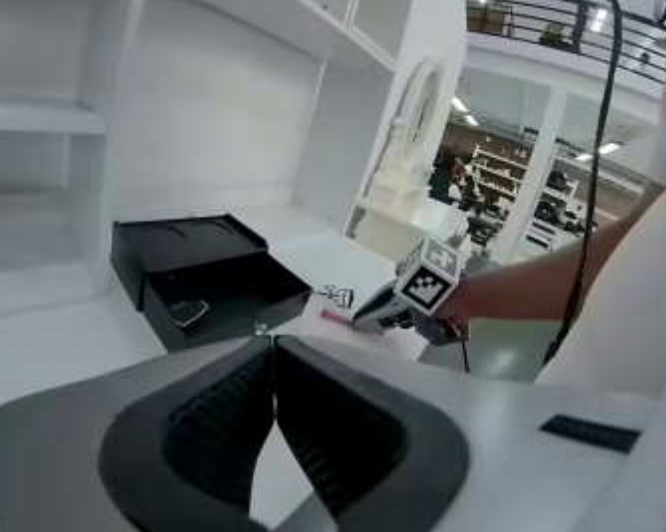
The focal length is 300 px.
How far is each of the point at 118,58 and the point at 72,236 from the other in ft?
1.141

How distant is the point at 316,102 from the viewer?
85.7cm

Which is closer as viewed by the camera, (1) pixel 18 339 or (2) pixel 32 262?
(1) pixel 18 339

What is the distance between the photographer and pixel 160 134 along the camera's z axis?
0.514m

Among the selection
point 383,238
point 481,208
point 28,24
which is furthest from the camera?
point 481,208

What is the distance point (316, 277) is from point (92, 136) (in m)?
0.499

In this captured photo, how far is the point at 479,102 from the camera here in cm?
421.1

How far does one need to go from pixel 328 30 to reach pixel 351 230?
1.100 metres

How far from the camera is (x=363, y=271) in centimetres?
76.9

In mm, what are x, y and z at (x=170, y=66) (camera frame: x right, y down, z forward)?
(-315, -386, 448)

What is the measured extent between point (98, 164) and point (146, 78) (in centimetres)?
28.1

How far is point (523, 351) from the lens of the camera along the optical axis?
7.713 feet

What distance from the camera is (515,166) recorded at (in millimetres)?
4534

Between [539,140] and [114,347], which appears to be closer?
[114,347]

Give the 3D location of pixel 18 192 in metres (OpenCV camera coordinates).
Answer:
(-0.538, -0.096, 0.340)

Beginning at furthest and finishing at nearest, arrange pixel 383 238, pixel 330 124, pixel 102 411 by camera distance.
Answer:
pixel 383 238 → pixel 330 124 → pixel 102 411

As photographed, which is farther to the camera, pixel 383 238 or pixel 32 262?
pixel 383 238

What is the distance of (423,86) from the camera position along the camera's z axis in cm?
157.9

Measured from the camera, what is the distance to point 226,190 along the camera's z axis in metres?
0.749

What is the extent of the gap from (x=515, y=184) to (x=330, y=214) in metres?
4.885

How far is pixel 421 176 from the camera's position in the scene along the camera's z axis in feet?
6.591

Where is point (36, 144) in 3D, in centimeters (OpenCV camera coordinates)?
(-49.4, -17.9, 32.7)

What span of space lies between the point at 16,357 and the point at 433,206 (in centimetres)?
203.4
